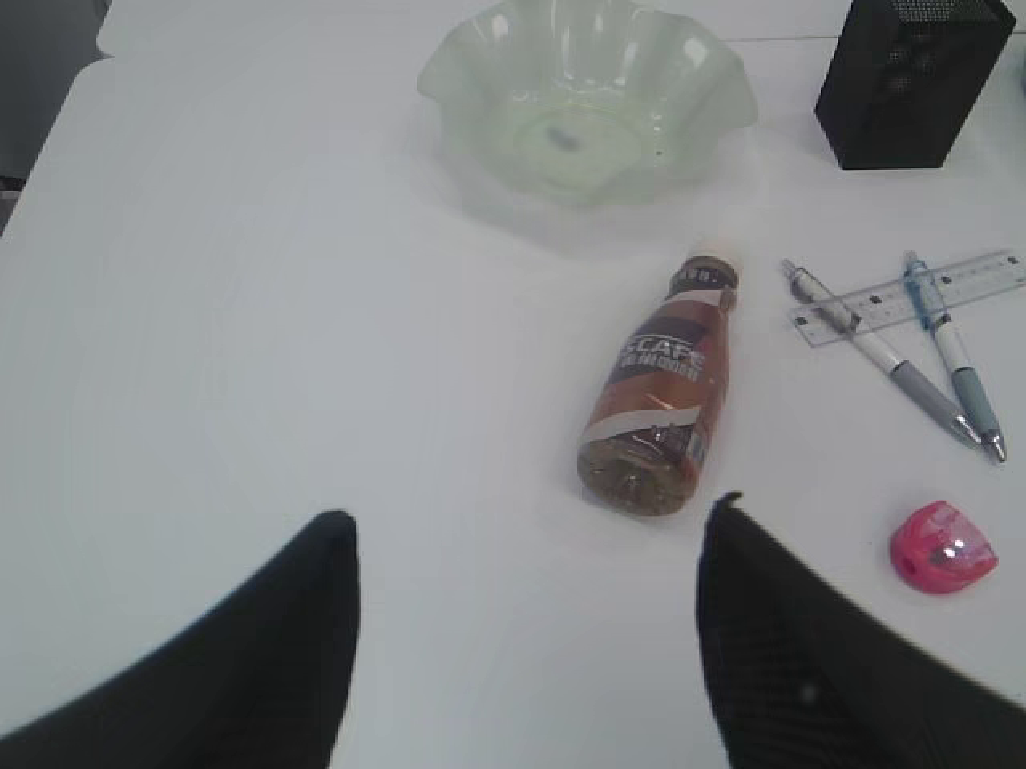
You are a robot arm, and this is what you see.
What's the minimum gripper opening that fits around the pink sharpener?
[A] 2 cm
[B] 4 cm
[B]
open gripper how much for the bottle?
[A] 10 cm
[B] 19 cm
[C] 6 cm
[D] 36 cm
[C]
